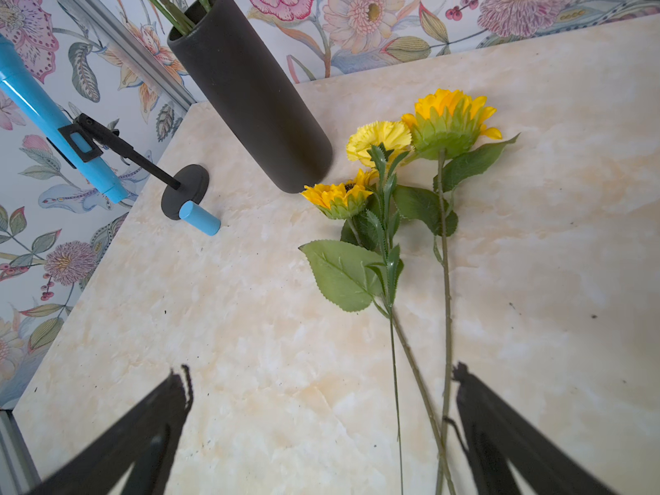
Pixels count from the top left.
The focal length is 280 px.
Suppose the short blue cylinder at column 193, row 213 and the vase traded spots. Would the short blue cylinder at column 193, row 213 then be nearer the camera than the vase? yes
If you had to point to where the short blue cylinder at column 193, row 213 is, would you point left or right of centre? left
